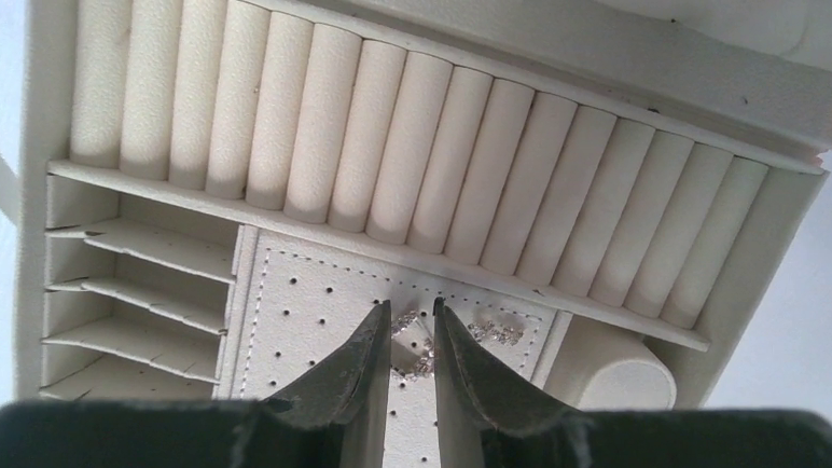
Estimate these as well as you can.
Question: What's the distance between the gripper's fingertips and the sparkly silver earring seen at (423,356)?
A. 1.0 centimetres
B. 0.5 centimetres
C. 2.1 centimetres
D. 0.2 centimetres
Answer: C

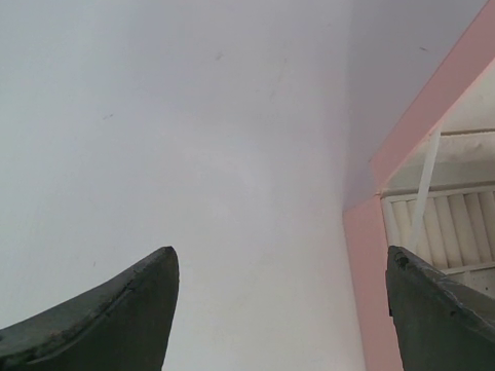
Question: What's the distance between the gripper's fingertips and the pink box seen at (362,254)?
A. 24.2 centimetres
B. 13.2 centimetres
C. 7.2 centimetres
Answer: A

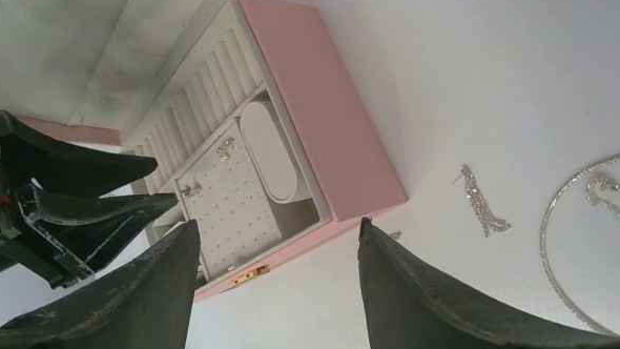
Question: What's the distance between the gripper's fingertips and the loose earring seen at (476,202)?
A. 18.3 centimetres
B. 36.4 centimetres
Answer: A

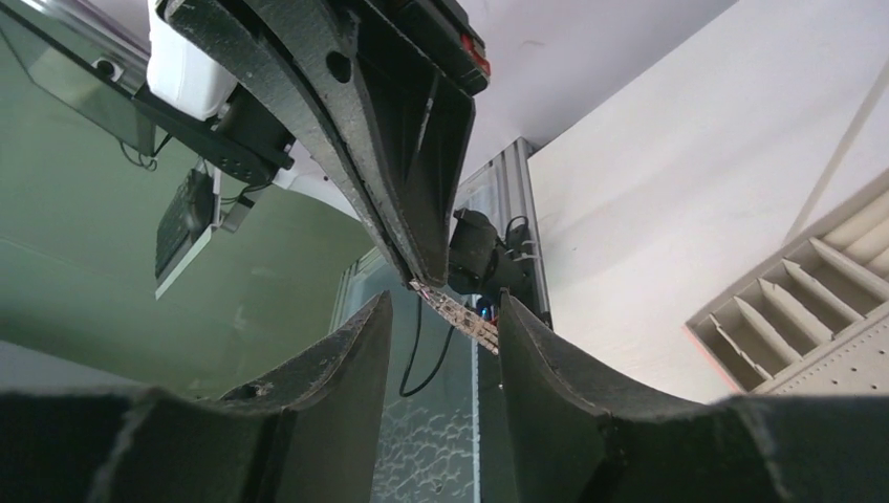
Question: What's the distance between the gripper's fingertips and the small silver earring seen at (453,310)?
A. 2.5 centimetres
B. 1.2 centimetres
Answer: A

